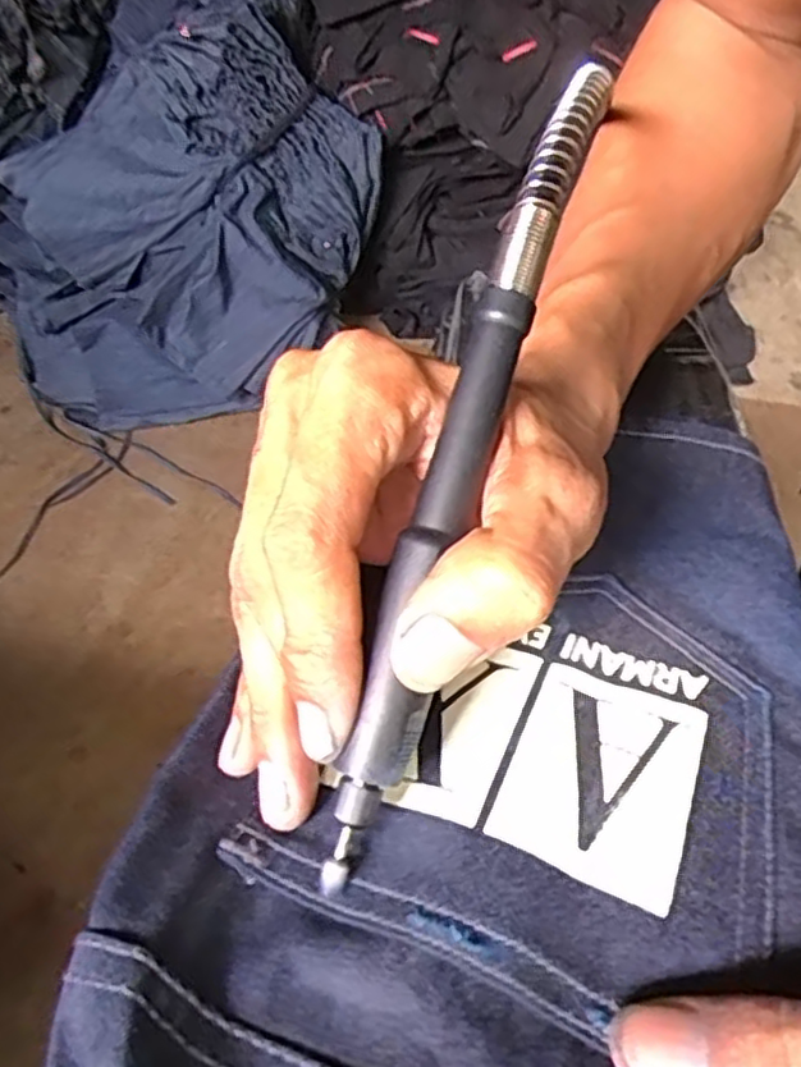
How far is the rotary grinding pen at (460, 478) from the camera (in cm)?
20.3
